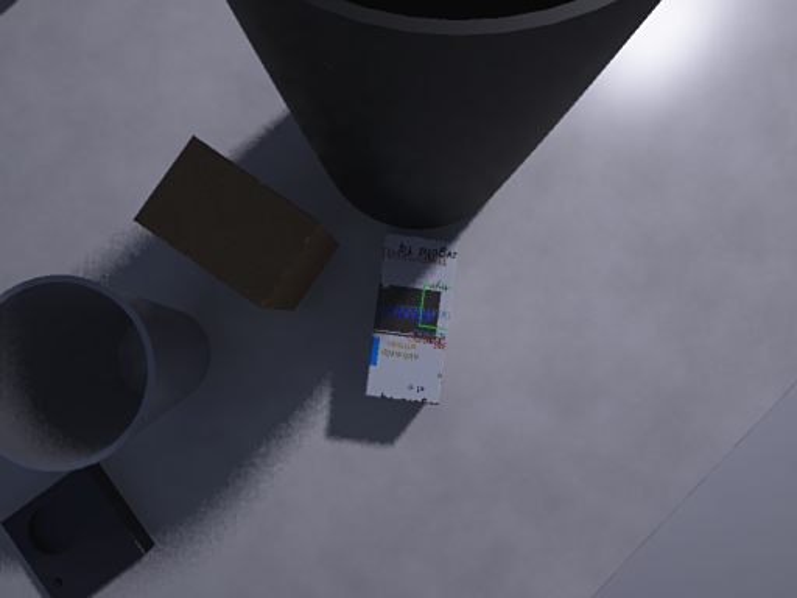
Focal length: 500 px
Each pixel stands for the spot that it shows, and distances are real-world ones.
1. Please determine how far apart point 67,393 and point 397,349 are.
0.170m
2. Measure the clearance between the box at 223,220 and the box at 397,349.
0.029m
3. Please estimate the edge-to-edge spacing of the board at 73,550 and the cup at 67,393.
0.042m
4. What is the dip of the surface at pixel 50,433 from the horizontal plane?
82°
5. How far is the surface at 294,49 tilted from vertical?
0°
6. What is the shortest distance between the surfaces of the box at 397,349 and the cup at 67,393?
0.091m
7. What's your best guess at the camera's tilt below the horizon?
88°
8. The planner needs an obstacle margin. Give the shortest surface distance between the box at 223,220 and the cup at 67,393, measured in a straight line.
0.028m
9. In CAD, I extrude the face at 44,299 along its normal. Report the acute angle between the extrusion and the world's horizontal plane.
8°
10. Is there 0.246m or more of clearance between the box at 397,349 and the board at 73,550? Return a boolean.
False
